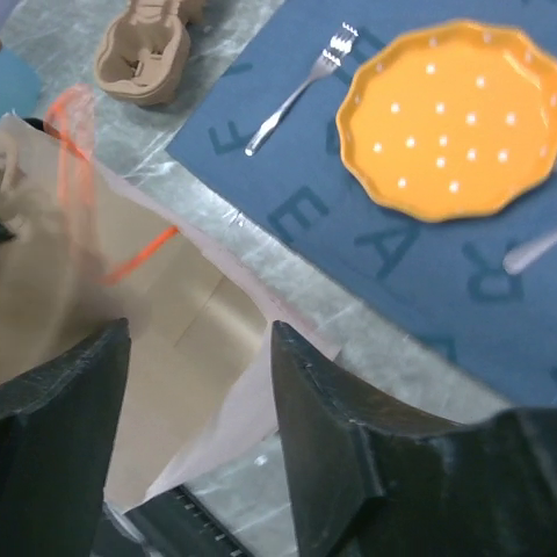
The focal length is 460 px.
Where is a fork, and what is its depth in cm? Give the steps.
Pixel: (338, 49)
Opposite edges: (252, 155), (354, 28)
Size in pixels = sqrt((354 - 252)^2 + (155 - 28)^2) = 163 px
Physical size: about 17.3 cm
Distance from the camera = focal length * physical size / size in pixels = 460 * 17.3 / 163 = 48.8 cm
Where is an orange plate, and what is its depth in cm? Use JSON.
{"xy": [454, 122], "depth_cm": 43.1}
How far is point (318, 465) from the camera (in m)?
0.08
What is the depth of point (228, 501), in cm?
45.2
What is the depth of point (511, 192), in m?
0.40
